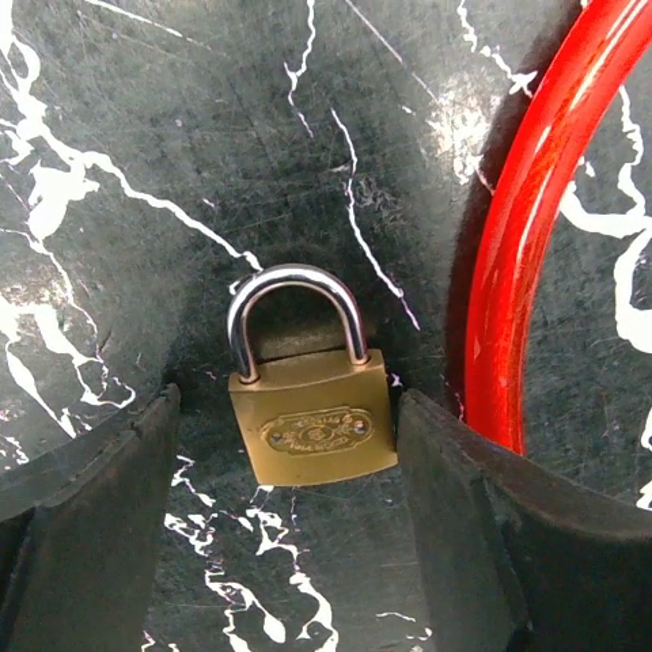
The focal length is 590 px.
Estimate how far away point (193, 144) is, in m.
0.119
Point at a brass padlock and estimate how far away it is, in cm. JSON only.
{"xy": [310, 400], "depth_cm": 13.9}
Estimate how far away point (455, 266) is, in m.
0.132
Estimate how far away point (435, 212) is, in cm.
12.6
